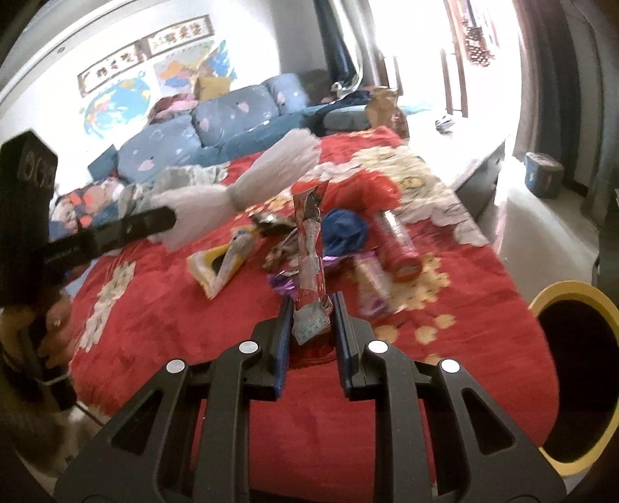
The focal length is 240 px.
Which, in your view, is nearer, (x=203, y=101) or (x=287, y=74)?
(x=203, y=101)

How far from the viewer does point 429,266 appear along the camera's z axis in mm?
220

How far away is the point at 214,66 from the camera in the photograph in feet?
6.880

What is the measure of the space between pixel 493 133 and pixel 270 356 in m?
1.504

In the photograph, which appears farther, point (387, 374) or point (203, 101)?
point (203, 101)

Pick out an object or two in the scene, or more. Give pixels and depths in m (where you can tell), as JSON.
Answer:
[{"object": "yellow bin", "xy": [572, 371]}, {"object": "red wrapper", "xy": [309, 247], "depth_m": 0.115}]

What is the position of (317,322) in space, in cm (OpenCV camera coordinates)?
(0.3, 3.2, 9.8)

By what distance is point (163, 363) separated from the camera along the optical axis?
7.69 inches

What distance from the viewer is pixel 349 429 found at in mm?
126

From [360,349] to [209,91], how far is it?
118.83 inches

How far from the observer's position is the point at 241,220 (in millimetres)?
384

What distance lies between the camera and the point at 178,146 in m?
2.038

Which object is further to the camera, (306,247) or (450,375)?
(306,247)

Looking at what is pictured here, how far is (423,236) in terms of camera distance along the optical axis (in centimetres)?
25.7

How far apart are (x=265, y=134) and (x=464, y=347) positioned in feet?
7.005

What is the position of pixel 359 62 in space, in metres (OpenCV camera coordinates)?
(0.547, -2.024, 2.004)

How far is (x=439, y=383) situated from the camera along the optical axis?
0.199 ft

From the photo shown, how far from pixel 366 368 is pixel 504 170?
2.084 m
